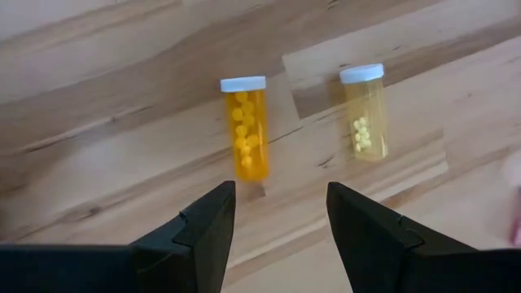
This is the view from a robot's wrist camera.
Looking from the camera, where would a wedge on the paler yellow bottle located at (364, 113) stop it from drifting sideways into the amber-yellow bottle located at (244, 130), left or right?

Left.

Suppose the frame were flipped horizontally; would the paler yellow bottle located at (364, 113) then be leftward of the amber-yellow bottle located at (244, 130)?

Yes.

